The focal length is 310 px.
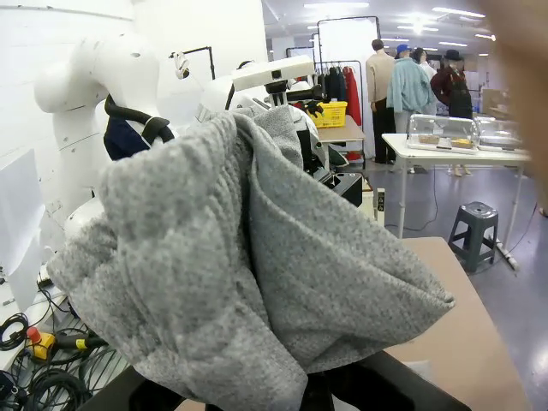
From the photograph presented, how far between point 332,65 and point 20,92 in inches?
147.22

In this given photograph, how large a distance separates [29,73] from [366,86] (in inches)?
157.89

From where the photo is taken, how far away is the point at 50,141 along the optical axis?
234.1 cm

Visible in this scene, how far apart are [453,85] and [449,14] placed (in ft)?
7.136

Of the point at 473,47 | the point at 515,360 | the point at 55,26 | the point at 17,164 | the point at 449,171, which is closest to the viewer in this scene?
the point at 17,164

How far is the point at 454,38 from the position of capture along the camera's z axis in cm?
461.6

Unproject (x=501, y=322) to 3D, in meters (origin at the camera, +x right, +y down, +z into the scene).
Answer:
(1.350, 0.654, 1.414)

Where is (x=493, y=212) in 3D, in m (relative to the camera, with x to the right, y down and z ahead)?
(1.529, 0.002, 1.792)

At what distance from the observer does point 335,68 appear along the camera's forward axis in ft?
12.438

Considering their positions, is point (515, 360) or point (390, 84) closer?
point (515, 360)

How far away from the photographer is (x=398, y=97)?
329.8 centimetres

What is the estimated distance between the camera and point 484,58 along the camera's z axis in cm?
460.0

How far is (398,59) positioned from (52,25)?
3919 mm

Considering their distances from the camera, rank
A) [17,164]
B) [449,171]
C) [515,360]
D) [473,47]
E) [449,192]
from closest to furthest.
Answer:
[17,164]
[515,360]
[449,192]
[449,171]
[473,47]

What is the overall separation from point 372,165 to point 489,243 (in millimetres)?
2477

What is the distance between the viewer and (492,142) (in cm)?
155.8

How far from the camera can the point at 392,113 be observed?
351.3 centimetres

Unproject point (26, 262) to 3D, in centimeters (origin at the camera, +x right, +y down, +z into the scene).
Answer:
(-70.1, 14.2, 67.4)

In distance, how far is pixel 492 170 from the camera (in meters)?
3.614

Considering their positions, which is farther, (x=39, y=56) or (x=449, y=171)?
(x=449, y=171)

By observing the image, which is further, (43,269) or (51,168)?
(51,168)

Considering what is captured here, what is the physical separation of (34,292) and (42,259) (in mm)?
155

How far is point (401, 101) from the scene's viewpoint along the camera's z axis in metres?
3.300
